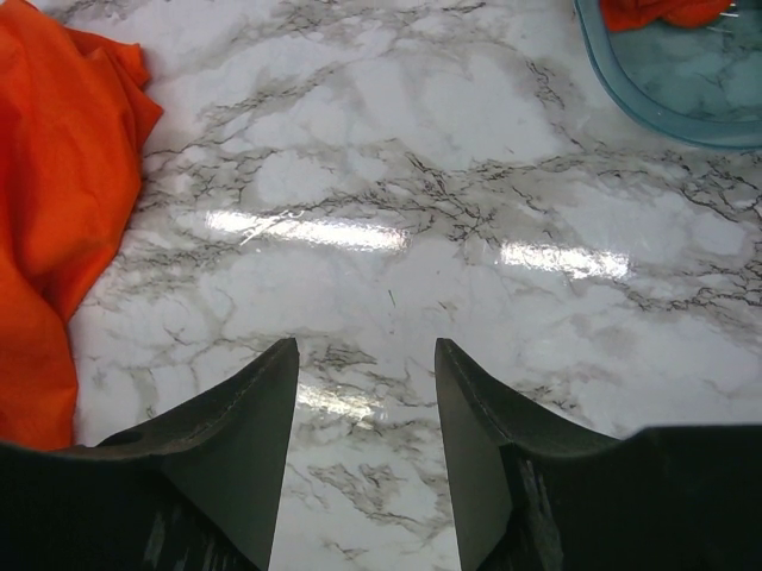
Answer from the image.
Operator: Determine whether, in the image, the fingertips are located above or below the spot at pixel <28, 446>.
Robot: In the image, the fingertips are above the spot at pixel <28, 446>.
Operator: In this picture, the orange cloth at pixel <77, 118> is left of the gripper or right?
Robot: Hmm, left.
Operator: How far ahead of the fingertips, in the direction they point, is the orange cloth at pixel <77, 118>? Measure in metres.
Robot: 0.258 m or so.
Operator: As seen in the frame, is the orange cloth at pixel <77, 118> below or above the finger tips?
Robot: The orange cloth at pixel <77, 118> appears above the finger tips in the frame.
